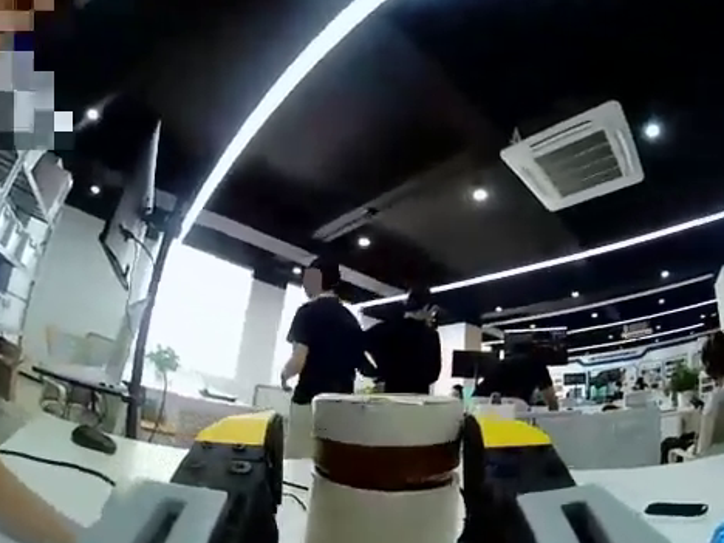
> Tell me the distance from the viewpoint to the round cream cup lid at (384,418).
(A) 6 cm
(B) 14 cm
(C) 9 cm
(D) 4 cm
(C)
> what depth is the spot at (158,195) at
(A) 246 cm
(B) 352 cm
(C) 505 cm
(B)
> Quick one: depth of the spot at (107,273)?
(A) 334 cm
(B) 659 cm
(A)
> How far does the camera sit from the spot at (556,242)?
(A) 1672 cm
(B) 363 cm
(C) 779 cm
(B)
